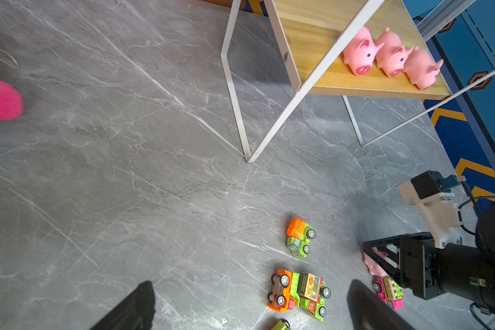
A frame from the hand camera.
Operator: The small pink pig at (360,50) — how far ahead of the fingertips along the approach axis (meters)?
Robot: Approx. 0.178 m.
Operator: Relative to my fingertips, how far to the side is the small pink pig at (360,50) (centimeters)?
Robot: Roughly 11.1 cm to the right.
